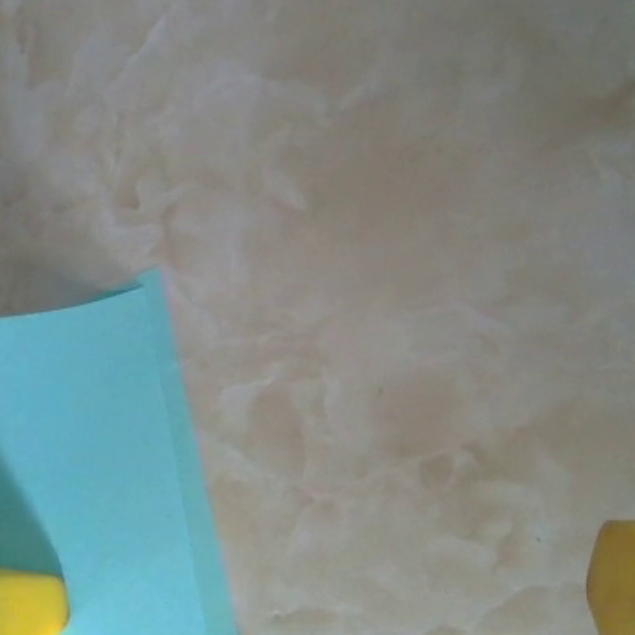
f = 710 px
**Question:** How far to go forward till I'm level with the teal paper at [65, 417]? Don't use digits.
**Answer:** one hundred thirty-seven millimetres

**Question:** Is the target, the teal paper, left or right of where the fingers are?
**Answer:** left

